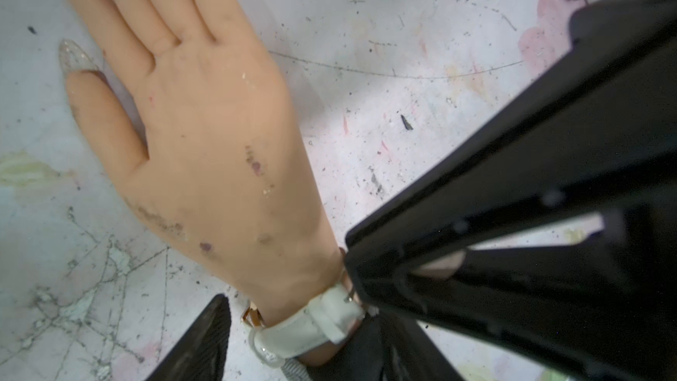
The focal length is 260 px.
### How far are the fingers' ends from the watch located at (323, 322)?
0.8 cm

